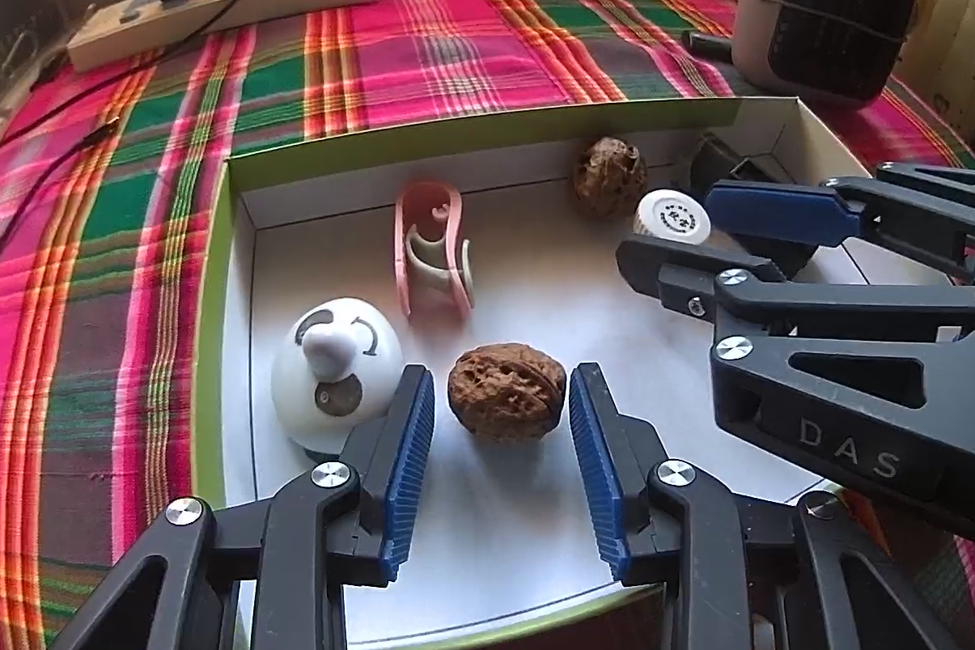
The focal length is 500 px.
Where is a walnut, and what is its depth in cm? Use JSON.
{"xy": [506, 390], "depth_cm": 11.4}
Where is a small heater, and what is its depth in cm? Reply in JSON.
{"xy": [824, 22], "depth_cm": 21.4}
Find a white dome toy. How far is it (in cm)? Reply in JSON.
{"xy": [336, 366], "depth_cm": 11.4}
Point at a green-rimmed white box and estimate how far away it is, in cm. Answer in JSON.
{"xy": [218, 269], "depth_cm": 12.6}
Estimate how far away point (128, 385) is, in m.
0.129
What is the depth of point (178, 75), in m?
0.251
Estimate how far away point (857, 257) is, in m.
0.175
